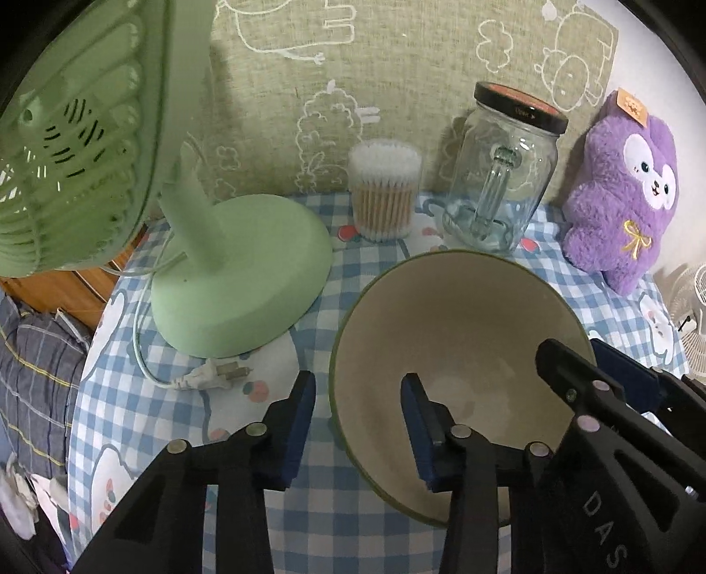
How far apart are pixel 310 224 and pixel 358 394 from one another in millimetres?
162

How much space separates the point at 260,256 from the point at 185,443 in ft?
0.510

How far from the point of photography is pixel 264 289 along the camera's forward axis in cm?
18.2

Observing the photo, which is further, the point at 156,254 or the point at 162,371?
the point at 156,254

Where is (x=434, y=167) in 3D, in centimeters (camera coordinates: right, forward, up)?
(7.9, 24.0, 14.2)

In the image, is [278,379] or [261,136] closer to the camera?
[278,379]

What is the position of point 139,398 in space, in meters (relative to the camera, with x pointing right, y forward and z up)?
(-0.169, 0.153, -0.070)

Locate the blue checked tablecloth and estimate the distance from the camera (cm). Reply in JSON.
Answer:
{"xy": [353, 274], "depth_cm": 20.8}

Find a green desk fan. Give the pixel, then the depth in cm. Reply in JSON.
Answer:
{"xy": [238, 274], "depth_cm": 18.7}

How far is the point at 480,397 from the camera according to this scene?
133 mm

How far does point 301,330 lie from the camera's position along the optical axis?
0.184 metres

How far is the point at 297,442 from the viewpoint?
0.083 metres

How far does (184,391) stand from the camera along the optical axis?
0.159 m

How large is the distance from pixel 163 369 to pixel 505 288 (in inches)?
9.33

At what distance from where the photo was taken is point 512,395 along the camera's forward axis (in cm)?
12.6

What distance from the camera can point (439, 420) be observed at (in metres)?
0.082

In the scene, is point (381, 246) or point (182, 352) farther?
point (381, 246)

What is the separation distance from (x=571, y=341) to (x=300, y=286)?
0.174 m

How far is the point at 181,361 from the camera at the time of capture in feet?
0.559
